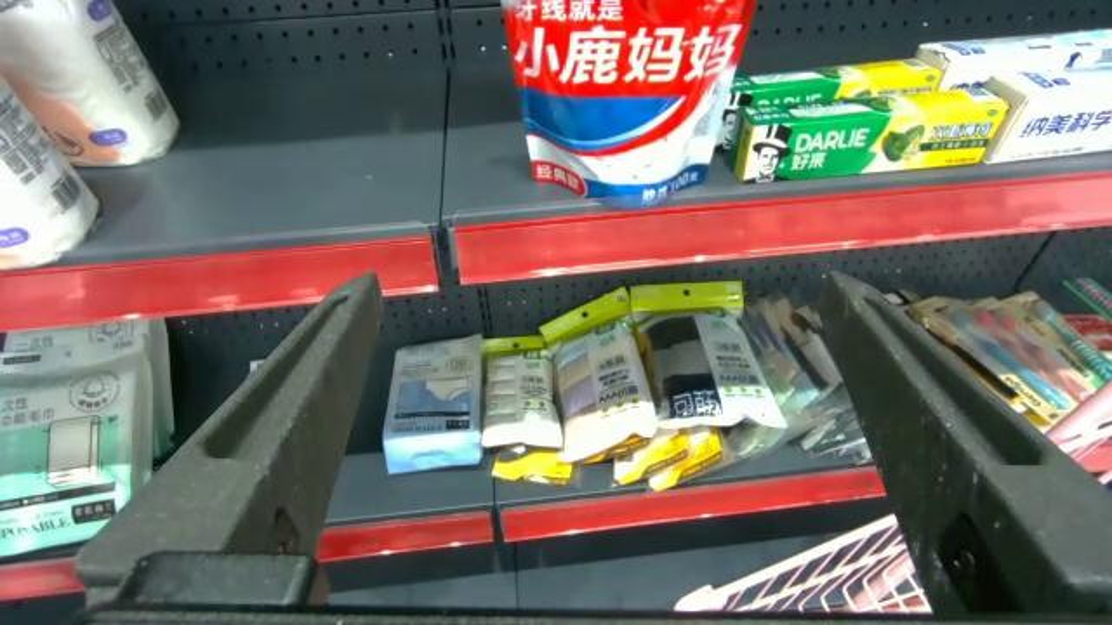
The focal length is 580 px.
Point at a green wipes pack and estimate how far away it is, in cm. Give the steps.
Pixel: (75, 389)
Opposite edges: (76, 346), (76, 540)
Size in the image = 540 − 346 = 194 px
Real size ≈ 23.1 cm
Depth = focal length × real size ÷ size in the image = 580 × 23.1 ÷ 194 = 69.1 cm
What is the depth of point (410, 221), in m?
0.379
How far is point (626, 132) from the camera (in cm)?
34.3
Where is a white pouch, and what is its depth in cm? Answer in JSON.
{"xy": [47, 202], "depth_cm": 35.9}
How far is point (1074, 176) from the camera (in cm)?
41.5
